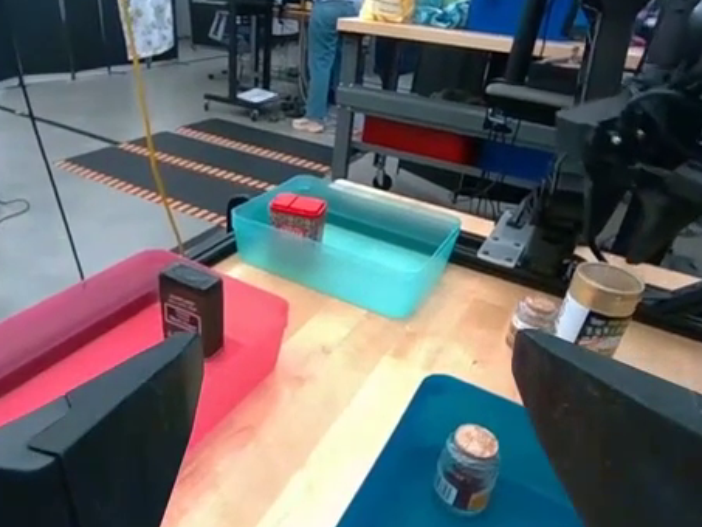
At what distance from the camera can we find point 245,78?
493.6cm

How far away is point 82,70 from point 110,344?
5983mm

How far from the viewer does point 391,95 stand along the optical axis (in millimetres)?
2436

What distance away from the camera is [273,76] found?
5.055 metres

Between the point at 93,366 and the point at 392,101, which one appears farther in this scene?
the point at 392,101

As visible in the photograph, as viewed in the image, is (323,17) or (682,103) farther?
(323,17)

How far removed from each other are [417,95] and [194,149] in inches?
72.18

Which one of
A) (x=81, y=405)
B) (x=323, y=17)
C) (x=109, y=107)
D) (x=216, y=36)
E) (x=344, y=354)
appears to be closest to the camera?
(x=81, y=405)

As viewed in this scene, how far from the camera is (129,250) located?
7.531ft

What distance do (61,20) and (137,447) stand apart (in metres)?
6.231

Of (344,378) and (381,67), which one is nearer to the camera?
(344,378)

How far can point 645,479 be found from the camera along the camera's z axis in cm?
7.4

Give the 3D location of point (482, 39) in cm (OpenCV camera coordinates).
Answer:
(53.6, -92.2, 212.9)

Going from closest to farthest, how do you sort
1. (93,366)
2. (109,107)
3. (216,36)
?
(93,366) → (109,107) → (216,36)

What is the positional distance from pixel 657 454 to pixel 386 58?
2.647 metres

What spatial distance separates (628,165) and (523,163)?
2.034 m

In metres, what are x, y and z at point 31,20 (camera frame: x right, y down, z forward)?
(-3.144, -2.393, 4.665)

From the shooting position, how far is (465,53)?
2.511 metres

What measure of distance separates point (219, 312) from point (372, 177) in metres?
2.841

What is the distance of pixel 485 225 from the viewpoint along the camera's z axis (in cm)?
82.0

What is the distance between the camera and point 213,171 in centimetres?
325.0

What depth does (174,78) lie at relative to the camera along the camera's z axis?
547.4 cm

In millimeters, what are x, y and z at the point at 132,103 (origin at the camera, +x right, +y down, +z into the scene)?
(-2062, -1512, 4568)
